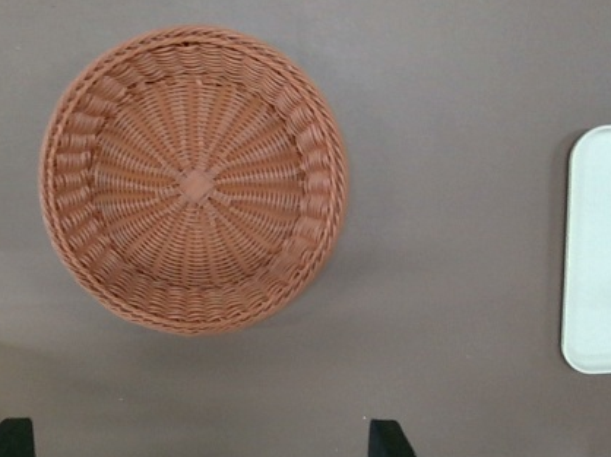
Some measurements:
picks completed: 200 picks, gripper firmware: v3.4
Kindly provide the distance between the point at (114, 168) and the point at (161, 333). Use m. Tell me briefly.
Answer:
~0.185 metres
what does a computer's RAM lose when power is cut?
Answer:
Its stored data
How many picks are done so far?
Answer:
200 picks have been completed.
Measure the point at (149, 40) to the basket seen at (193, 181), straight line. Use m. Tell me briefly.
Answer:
approx 0.142 metres
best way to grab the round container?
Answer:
Pinch it by the rim
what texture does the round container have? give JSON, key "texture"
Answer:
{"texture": "woven"}
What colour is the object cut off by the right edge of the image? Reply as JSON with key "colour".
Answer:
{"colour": "white"}
